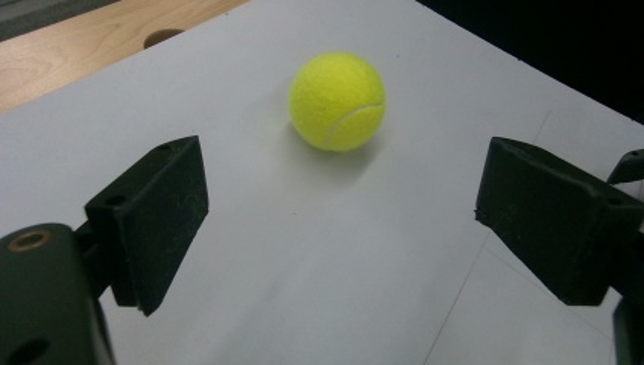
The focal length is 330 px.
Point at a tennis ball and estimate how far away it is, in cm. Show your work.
Position in the image: (336, 98)
Edge pixels: (337, 52), (337, 151)
Size in the image = 151 - 52 = 99 px
Real size ≈ 6.3 cm
Distance = focal length * real size / size in the image = 330 * 6.3 / 99 = 21.0 cm
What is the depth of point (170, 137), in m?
0.226
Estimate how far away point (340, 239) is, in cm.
20.9
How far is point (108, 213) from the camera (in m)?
0.064
